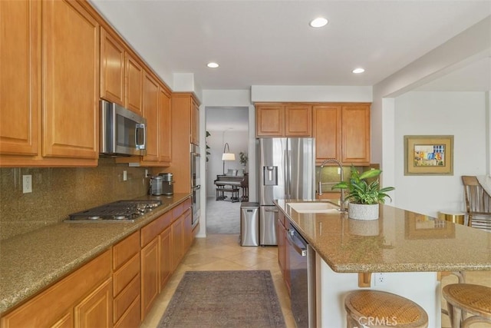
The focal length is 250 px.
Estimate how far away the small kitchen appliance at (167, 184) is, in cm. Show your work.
Edges: (165, 172), (167, 195)
Physical size ≈ 31.5 cm
Size in pixels = √((167 − 165)² + (195 − 172)²) = 23 px
Distance = focal length × physical size / size in pixels = 250 × 31.5 / 23 = 342.4 cm
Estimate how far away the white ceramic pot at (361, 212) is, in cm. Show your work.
Edges: (348, 211), (379, 212)
Physical size ≈ 22.4 cm
Size in pixels = √((379 − 348)² + (212 − 211)²) = 31 px
Distance = focal length × physical size / size in pixels = 250 × 22.4 / 31 = 180.6 cm
